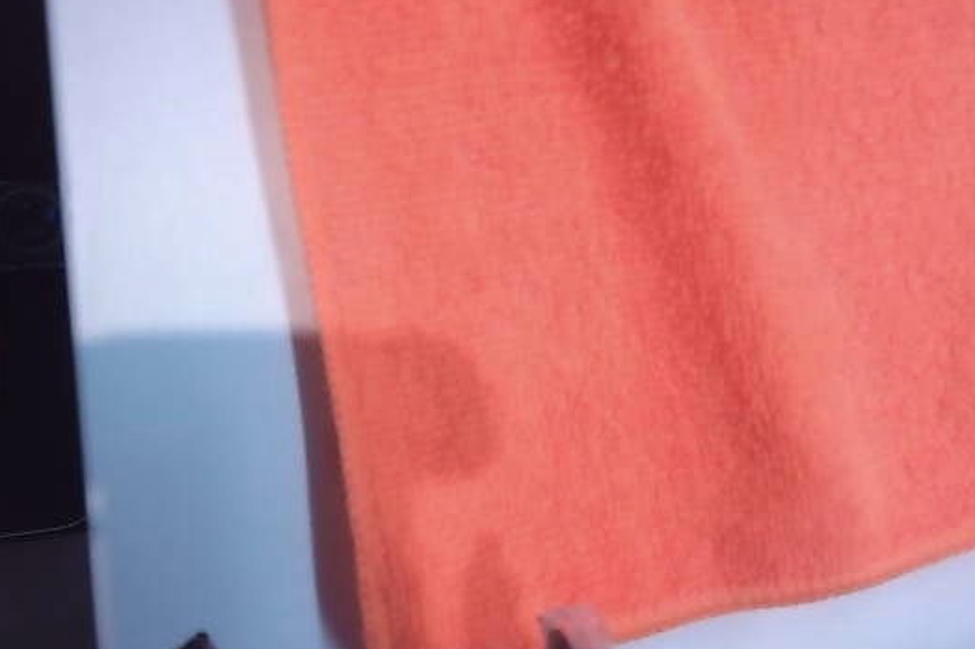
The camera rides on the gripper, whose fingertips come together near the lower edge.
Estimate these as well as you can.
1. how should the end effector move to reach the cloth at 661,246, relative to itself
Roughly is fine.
The three-part move needed to put the fingertips on the cloth at 661,246 is 2 inches to the right, 0 inches up and 4 inches forward.
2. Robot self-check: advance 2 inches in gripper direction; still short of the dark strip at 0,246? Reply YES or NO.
YES
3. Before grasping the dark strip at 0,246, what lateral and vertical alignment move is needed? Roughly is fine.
The lateral and vertical move bringing the gripper in line with the dark strip at 0,246 is 3 inches to the left and 0 inches up.
